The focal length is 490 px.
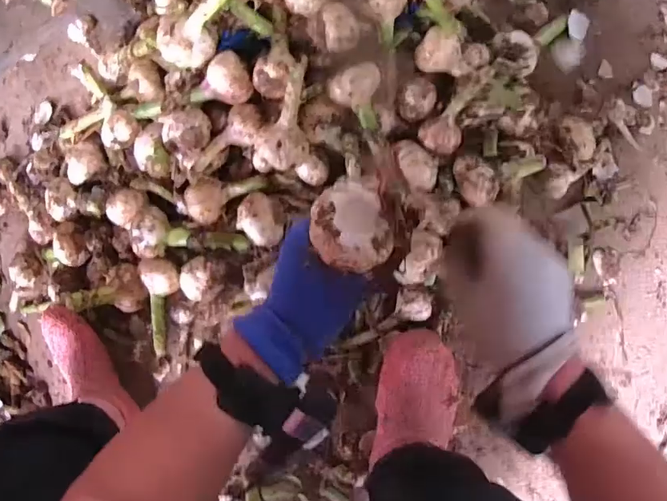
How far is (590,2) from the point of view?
1.665ft

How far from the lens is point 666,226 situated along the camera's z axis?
1.720 ft

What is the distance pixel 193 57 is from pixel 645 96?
54.5 centimetres

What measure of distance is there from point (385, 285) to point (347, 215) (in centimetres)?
26.3

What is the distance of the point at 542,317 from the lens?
1.049 ft

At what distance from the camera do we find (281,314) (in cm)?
34.9

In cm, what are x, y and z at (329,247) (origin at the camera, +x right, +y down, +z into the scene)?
(-0.3, -0.2, 32.3)

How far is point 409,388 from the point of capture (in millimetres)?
518

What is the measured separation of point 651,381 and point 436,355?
1.017 ft

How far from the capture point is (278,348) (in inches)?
13.18

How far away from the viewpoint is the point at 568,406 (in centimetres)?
29.7

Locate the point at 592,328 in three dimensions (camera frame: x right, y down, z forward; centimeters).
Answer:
(31.7, 10.1, 54.1)

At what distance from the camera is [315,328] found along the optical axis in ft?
1.139

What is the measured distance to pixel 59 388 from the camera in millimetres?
620

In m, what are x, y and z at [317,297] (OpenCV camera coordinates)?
(-0.011, 0.033, 0.346)
